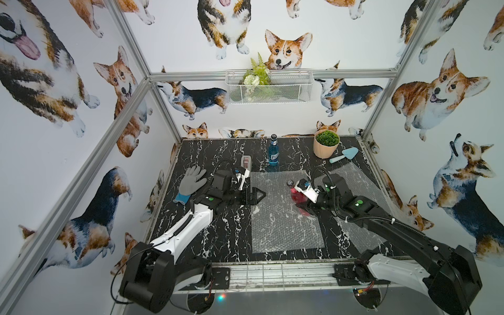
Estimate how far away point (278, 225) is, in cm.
88.1
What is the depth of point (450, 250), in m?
0.433
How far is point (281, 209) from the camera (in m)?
0.934
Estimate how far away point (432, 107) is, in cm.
79.4
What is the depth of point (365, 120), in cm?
119.5
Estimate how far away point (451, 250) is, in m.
0.432
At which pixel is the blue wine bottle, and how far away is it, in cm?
(273, 148), 100.8 cm
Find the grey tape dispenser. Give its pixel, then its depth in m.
(246, 161), 1.045 m
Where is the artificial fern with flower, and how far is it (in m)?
(256, 80), 0.828 m
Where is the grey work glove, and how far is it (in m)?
(192, 180), 1.031 m
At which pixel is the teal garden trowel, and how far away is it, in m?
(350, 153), 1.157 m
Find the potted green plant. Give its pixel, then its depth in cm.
(326, 142), 106.4 cm
